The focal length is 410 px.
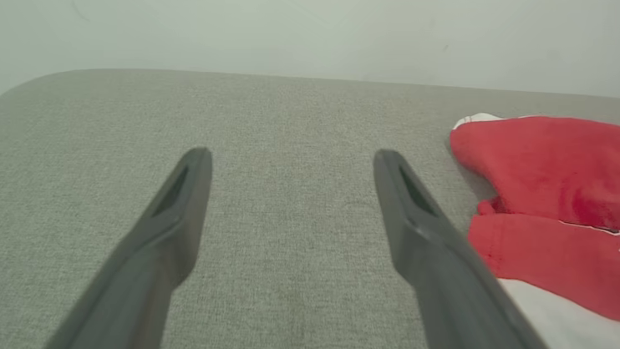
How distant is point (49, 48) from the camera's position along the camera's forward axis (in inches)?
24.06

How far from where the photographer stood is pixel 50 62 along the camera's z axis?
0.62m

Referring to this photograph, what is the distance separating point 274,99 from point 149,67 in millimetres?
336

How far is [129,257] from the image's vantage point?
0.242ft

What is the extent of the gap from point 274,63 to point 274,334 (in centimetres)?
51.9

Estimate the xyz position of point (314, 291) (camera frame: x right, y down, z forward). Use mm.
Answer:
(2, 66, 233)

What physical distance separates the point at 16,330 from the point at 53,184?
0.12 m

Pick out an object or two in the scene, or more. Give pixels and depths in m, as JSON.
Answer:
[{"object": "garment", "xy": [612, 249], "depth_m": 0.228}]

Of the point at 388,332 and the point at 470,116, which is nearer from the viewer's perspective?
the point at 388,332

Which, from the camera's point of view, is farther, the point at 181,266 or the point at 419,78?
the point at 419,78

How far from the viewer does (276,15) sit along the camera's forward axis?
61.5 centimetres

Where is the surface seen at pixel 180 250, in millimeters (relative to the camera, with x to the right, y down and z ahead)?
(-27, 16, 84)

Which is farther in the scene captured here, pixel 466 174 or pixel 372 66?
pixel 372 66

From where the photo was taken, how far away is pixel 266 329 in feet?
0.71

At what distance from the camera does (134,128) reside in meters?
0.35

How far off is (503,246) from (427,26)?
0.49 metres

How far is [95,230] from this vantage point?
0.826 ft

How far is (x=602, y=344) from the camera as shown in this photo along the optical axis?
0.628ft
